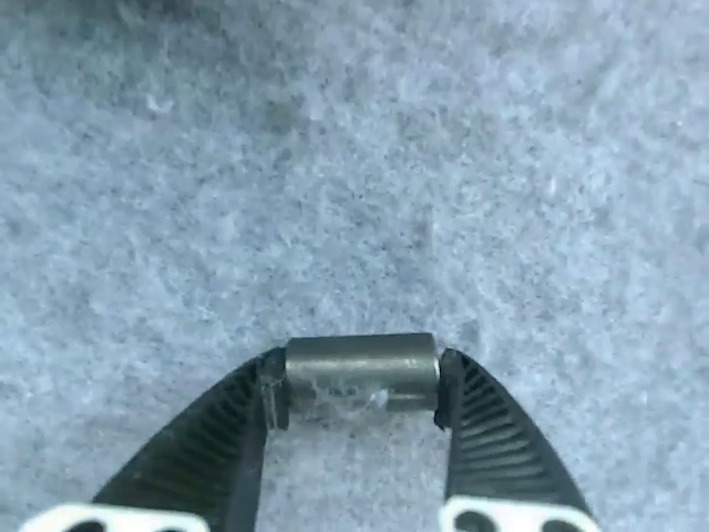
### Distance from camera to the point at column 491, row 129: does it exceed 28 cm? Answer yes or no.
no

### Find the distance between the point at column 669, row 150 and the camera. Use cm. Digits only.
11.9

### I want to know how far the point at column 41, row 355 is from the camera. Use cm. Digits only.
12.2

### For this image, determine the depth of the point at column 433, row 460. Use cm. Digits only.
12.9

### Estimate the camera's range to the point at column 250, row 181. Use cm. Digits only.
11.7

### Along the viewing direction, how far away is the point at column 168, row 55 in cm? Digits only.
11.2

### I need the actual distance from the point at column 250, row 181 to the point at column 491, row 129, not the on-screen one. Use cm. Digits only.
5.7

